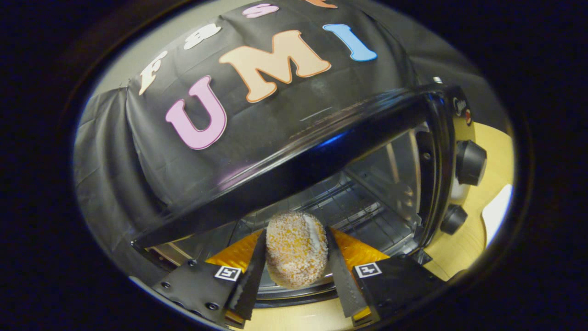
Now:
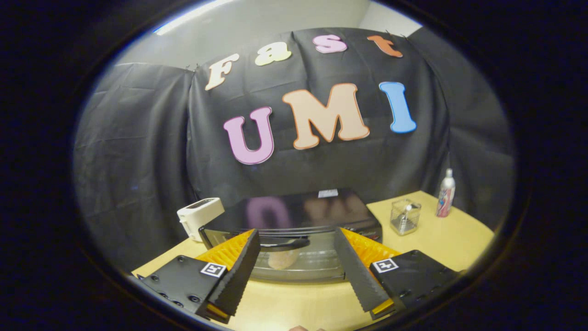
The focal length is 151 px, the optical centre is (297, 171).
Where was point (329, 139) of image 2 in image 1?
[287, 80]
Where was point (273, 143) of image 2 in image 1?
[223, 111]
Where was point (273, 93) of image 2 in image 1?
[208, 63]
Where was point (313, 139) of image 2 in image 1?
[269, 85]
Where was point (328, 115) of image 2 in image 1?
[277, 59]
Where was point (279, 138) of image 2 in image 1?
[228, 102]
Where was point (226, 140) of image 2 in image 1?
[173, 132]
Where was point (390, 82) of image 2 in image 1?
[333, 24]
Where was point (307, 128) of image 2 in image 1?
[257, 77]
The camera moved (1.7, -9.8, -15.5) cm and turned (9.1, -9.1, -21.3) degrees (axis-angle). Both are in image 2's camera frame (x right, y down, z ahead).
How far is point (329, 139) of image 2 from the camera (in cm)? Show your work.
In image 1: (287, 80)
Lens distortion: too large to triangulate
Depth by eye ≈ 64.0 cm
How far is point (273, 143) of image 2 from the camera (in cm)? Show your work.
In image 1: (223, 111)
Lens distortion: too large to triangulate
Depth by eye ≈ 69.1 cm
